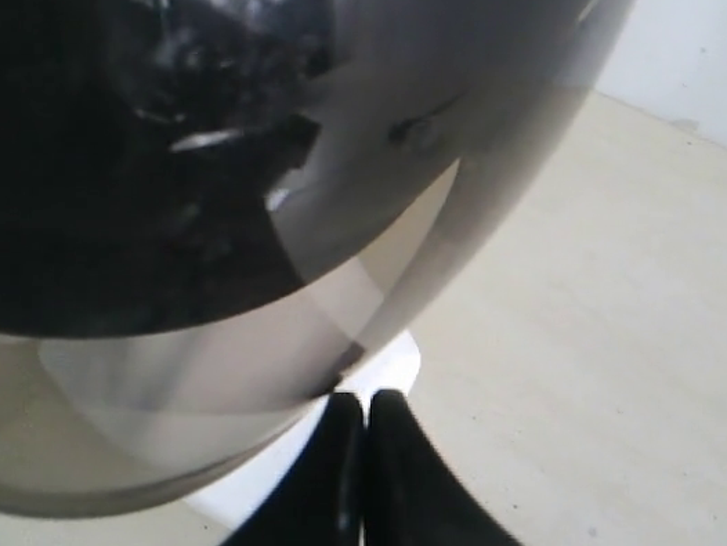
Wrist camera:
- At what distance from the camera does the surface at <546, 386> appear?
- 15.1 inches
- Please tell me whether the surface at <542, 474> or the surface at <718, 344> is farther from the camera.
- the surface at <718, 344>
- Depth-wise, how much farther is the surface at <650, 149> than the surface at <625, 278>?
- 3.8 inches
- distance camera the surface at <87, 543>
- 12.3 inches
- What's the range from the camera to the surface at <640, 138>?
- 21.6 inches
